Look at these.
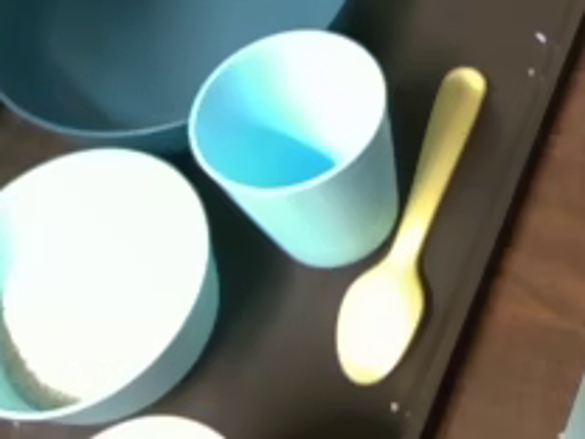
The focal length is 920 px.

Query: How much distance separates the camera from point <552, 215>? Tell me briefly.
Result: 39.0 cm from the camera.
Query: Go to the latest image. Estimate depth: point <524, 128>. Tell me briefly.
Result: Estimated at 41.0 cm.
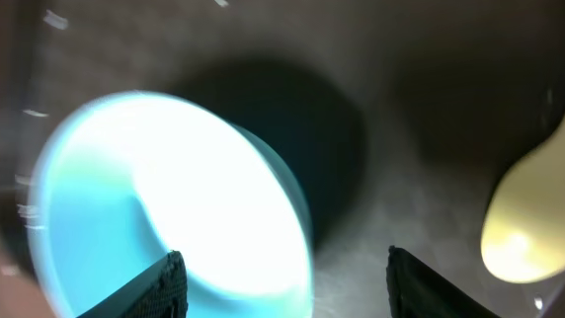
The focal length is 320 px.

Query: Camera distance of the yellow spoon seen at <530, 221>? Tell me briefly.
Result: About 11.6 cm from the camera.
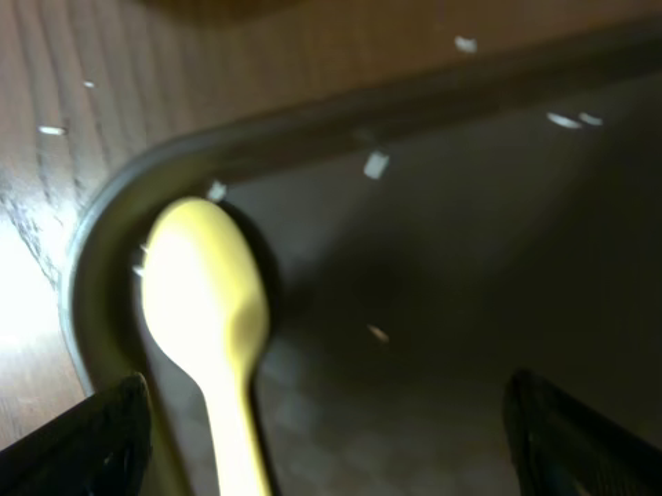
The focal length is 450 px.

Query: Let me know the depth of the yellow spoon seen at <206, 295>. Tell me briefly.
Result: Looks like 12.9 cm.
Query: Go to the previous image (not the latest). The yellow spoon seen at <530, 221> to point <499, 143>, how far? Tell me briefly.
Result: Estimated: 3.0 cm.
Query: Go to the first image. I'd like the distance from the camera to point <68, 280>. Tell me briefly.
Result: Close to 42.8 cm.
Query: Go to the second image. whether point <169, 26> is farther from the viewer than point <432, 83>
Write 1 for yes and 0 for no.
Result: 1
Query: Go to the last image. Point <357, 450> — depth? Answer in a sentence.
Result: It's roughly 14.8 cm from the lens.
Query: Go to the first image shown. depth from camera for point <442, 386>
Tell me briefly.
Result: Looks like 36.8 cm.
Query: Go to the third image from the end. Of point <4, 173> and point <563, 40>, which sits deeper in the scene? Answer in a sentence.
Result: The farther one is point <4, 173>.
